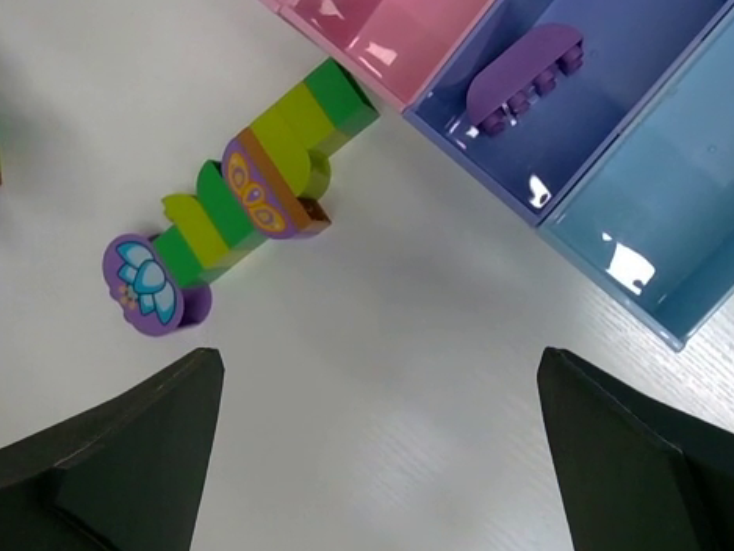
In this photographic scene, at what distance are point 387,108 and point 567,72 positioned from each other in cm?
9.6

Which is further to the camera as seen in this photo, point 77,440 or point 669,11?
point 669,11

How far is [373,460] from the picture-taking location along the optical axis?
1.156ft

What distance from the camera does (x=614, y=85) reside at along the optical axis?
300mm

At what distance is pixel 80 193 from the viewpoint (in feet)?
1.305

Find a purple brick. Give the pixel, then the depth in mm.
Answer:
(523, 77), 282 mm

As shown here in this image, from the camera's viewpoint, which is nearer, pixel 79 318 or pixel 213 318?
pixel 213 318

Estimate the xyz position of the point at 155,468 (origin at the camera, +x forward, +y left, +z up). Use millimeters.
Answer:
(107, 36, -33)

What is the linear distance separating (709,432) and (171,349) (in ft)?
1.122

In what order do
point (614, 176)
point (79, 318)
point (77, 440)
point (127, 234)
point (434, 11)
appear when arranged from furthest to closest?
point (79, 318), point (127, 234), point (434, 11), point (614, 176), point (77, 440)

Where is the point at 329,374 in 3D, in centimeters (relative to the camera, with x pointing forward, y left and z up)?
(35.7, 2.1, -5.7)

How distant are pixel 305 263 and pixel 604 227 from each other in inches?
6.46

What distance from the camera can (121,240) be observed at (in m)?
0.356

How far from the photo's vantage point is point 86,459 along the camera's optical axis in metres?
0.083

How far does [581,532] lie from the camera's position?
118 millimetres

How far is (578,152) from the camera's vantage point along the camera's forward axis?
0.307 m

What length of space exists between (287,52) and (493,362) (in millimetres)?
209

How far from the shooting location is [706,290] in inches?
9.97
